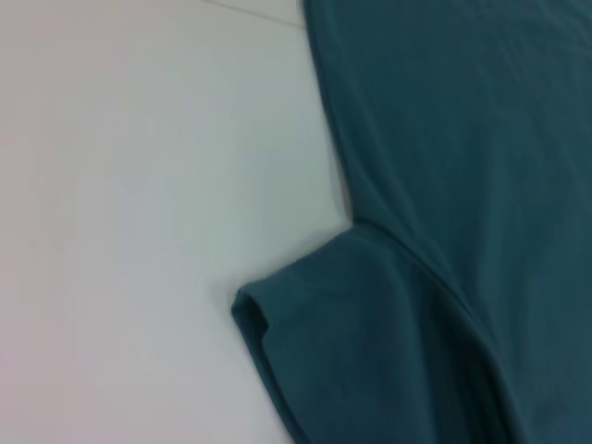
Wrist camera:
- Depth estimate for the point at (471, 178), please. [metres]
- 0.312 m
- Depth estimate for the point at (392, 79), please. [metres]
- 0.335 m
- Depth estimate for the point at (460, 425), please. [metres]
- 0.228 m
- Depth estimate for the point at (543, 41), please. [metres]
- 0.443 m
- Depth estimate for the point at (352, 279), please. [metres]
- 0.247 m
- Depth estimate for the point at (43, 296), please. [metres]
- 0.191 m
